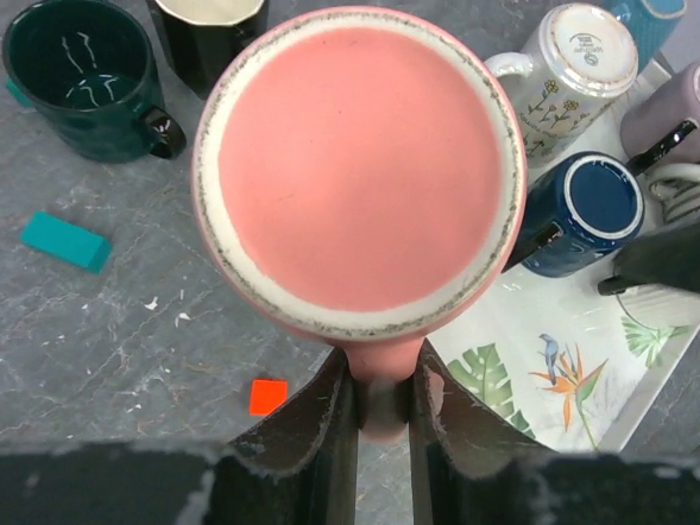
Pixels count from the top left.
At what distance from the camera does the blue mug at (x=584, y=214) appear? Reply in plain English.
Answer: From where the picture was taken, the blue mug at (x=584, y=214) is about 39.1 centimeters away.
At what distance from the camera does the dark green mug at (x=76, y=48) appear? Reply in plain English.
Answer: From where the picture was taken, the dark green mug at (x=76, y=48) is about 36.9 centimeters away.
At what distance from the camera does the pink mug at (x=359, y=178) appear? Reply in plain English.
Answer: From where the picture was taken, the pink mug at (x=359, y=178) is about 8.8 centimeters away.
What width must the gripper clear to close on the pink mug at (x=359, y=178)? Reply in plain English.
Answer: For the pink mug at (x=359, y=178), the width is 5.8 centimeters.
